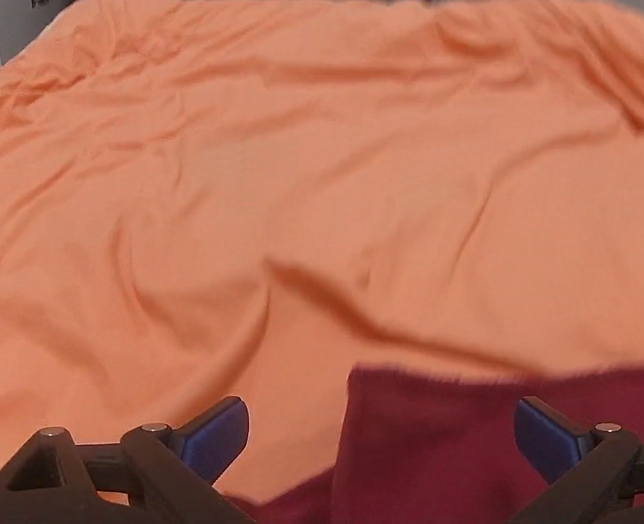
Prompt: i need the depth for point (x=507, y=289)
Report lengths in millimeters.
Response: 283 millimeters

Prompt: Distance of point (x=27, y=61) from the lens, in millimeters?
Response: 722 millimeters

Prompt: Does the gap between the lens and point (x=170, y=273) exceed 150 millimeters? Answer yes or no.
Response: yes

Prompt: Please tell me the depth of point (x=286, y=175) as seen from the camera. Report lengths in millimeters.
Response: 418 millimeters

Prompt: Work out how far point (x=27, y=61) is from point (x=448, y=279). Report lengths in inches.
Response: 34.9 inches

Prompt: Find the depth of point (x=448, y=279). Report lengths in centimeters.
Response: 29.5 centimeters

